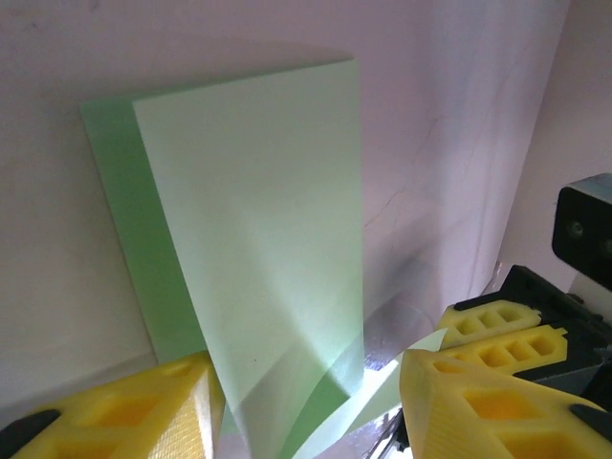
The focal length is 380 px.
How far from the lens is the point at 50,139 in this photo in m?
0.068

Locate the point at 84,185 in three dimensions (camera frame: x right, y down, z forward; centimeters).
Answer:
(-4.5, -0.9, 7.5)

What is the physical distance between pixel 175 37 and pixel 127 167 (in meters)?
0.030

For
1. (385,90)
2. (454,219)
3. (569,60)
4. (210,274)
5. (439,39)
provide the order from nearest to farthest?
(210,274), (385,90), (439,39), (454,219), (569,60)

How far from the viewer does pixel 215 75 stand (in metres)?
0.092

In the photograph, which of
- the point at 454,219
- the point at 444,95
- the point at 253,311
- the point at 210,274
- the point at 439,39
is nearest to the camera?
the point at 210,274

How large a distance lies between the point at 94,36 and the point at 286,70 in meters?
0.055

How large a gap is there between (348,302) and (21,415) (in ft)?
0.457

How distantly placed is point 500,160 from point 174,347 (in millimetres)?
402

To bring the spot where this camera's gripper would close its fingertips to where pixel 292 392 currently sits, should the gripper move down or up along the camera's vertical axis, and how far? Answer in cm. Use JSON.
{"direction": "down", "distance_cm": 3.7}

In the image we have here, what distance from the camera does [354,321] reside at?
205 mm

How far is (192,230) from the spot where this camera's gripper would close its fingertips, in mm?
47

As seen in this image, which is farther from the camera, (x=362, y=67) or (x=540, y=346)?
(x=540, y=346)

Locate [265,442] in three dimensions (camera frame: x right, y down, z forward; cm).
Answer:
(-1.7, 8.8, 15.3)

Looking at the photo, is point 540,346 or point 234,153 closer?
point 234,153

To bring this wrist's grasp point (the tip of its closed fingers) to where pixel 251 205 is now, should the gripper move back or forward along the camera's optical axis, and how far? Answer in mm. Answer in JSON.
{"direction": "forward", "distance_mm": 20}

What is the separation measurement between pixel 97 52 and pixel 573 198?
7.69 inches

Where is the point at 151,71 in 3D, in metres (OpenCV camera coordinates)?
(-0.033, -0.033, 0.079)

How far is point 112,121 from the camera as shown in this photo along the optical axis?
76 mm

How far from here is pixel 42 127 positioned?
6.7 centimetres

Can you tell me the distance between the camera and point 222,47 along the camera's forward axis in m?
0.091

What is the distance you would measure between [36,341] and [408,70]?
0.171 meters

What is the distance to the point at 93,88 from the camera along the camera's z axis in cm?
7.1

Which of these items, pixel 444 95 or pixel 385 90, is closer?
pixel 385 90

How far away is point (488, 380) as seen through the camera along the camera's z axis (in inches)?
2.87

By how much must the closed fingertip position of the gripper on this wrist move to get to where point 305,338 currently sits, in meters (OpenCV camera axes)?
(-0.002, 0.013, 0.070)

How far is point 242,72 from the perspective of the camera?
0.098 meters
